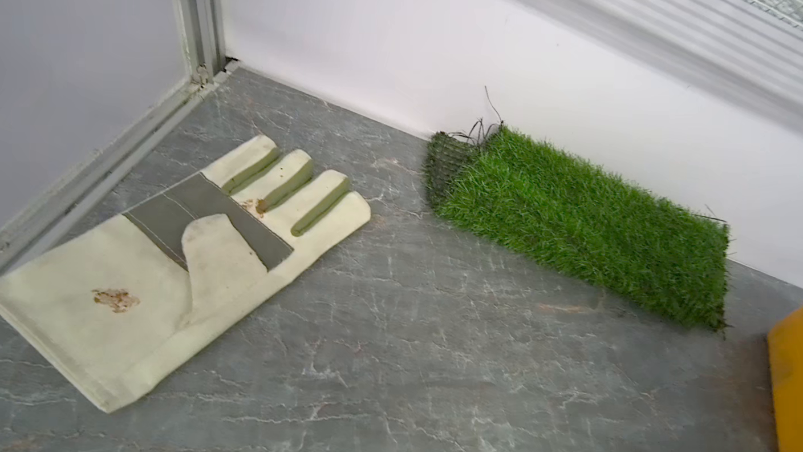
Question: To move the glove closer to the middle of the picture, which way would it have to go, right or left?
Answer: right

Question: If the photo were flipped upside down, which of the turf or the glove would end up nearer the top edge?
Answer: the glove

Question: Suppose a straight sweep across the picture passes the turf and then the glove. Does it end on the right or left side?
Answer: left

Question: Considering only the turf and the glove, is the turf in the background or the foreground?
Answer: the background

Question: Would the turf need a longer hook than the glove to pull it in to the camera?
Answer: yes

